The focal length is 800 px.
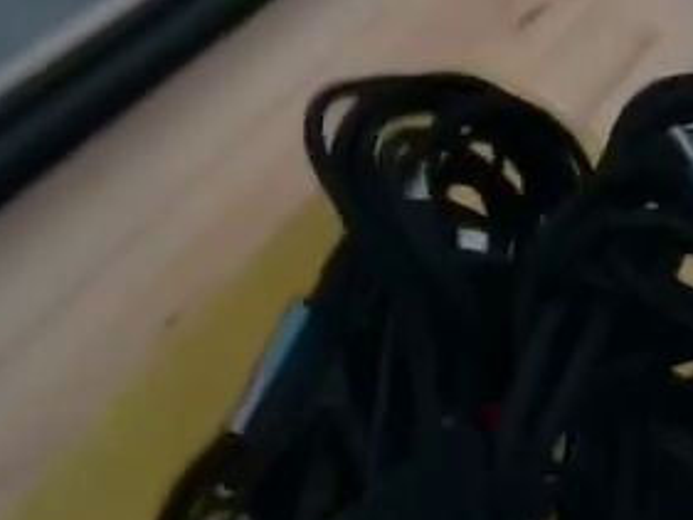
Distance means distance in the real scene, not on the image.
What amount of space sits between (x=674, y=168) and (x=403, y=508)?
116 mm

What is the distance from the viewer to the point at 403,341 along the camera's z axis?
0.599 feet

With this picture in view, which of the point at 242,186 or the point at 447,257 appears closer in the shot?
the point at 447,257

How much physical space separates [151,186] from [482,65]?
147mm

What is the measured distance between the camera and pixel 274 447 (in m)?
0.20

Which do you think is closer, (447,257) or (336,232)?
(447,257)

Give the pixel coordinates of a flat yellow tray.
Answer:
(117, 506)

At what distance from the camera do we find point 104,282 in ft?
0.88

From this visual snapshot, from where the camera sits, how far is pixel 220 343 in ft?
0.86

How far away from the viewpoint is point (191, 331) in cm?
26.3

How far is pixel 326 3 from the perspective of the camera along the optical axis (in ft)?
1.16

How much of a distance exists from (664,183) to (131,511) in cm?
16.7

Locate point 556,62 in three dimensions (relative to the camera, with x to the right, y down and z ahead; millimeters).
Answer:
(94, -89, 355)

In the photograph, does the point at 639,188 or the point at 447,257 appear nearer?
the point at 639,188

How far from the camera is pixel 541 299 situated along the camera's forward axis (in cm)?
16.0

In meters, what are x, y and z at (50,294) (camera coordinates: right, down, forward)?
(-0.088, 0.011, 0.264)

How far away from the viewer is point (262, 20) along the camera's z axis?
341 mm
